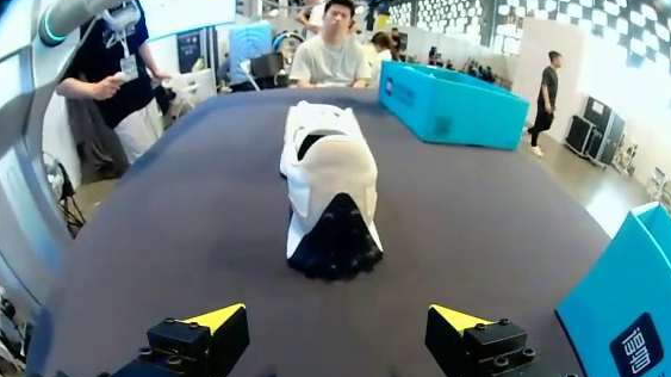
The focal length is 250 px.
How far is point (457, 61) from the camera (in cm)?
460.8
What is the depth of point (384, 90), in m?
0.683
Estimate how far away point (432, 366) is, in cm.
16.2
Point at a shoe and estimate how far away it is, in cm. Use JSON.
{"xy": [328, 166], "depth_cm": 18.1}
